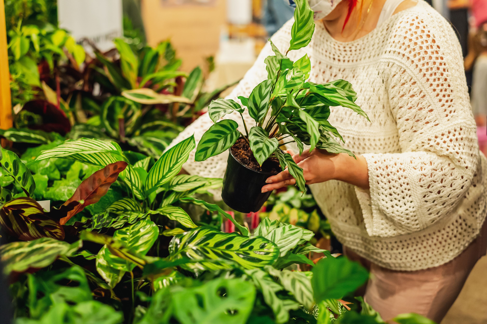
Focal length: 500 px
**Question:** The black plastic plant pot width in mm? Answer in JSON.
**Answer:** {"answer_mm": 113}

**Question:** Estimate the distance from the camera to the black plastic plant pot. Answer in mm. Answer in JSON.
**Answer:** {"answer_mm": 836}

